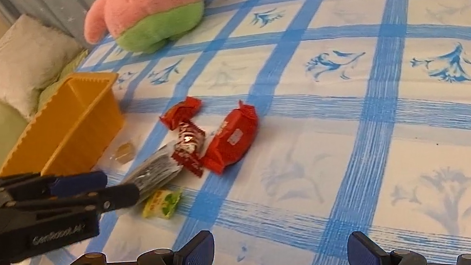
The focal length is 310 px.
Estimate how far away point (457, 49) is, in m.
0.243
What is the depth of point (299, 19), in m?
0.363
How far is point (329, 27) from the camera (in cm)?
32.9
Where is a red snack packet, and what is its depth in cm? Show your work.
Location: (236, 133)
Edges: (213, 171), (253, 106)
Apparent size = sqrt((253 - 213)^2 + (171 - 106)^2) = 76 px
Physical size ≈ 6.4 cm
Distance = focal length * physical size / apparent size = 310 * 6.4 / 76 = 26.1 cm
